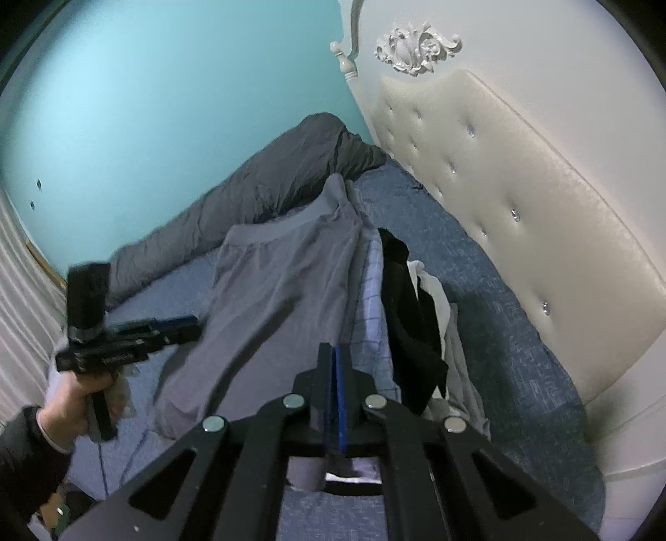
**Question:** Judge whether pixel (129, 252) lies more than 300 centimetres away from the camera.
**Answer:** No.

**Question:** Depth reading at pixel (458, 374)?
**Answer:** About 25.6 centimetres.

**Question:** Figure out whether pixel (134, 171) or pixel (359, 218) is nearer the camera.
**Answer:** Pixel (359, 218).

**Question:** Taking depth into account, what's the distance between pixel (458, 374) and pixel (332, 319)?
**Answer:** About 19.4 centimetres.

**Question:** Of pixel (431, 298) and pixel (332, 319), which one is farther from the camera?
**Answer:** Pixel (431, 298).

